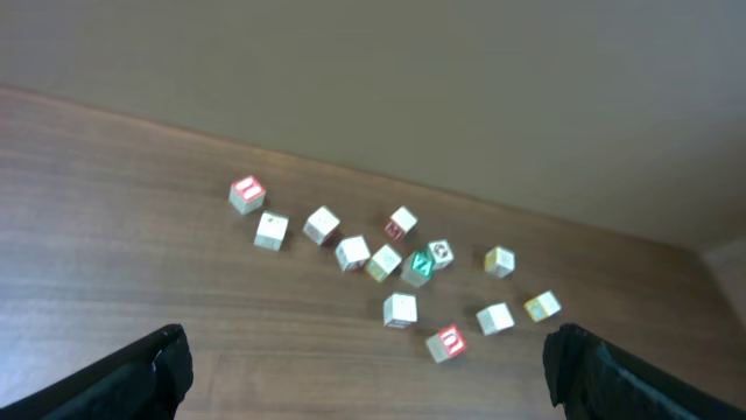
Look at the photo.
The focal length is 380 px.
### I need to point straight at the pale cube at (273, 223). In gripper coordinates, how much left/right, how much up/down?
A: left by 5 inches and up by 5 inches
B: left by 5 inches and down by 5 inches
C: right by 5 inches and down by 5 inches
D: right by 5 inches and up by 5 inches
B

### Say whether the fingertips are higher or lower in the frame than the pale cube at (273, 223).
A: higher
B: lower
B

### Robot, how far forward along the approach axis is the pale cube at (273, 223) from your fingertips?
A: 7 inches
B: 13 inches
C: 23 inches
B

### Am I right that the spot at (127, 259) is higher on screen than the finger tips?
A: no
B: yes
B

